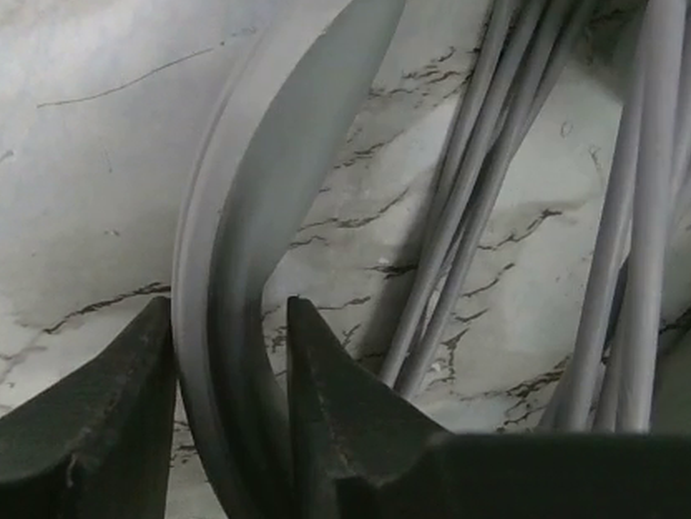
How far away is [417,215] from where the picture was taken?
17.0cm

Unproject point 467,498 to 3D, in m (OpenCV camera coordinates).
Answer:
(0.005, 0.011, 0.034)

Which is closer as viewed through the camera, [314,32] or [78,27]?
[314,32]

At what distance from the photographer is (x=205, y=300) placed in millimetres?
116

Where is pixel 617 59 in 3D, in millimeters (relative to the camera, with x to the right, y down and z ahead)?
(62, -46, 171)

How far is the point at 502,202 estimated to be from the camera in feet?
0.580

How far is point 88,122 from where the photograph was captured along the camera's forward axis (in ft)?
0.446

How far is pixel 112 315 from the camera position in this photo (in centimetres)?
15.4

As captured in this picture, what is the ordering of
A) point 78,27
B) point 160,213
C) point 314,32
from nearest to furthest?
point 314,32
point 78,27
point 160,213

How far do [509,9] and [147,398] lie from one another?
0.368 ft

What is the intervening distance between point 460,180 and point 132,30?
0.259 ft

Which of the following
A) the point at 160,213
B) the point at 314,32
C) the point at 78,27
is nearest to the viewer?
the point at 314,32

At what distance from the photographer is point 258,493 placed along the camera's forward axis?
12.7cm

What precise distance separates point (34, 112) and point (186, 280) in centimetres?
5.0

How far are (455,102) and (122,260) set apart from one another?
81 millimetres

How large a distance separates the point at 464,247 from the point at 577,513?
0.142 m

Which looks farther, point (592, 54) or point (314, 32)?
point (592, 54)

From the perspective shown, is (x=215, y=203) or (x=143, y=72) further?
(x=143, y=72)

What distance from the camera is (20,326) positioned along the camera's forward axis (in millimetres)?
148

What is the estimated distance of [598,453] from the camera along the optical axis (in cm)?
3.5

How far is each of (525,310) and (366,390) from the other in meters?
0.107

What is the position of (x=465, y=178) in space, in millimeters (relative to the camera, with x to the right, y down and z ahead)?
(27, -18, 165)

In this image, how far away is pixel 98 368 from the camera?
9.8cm
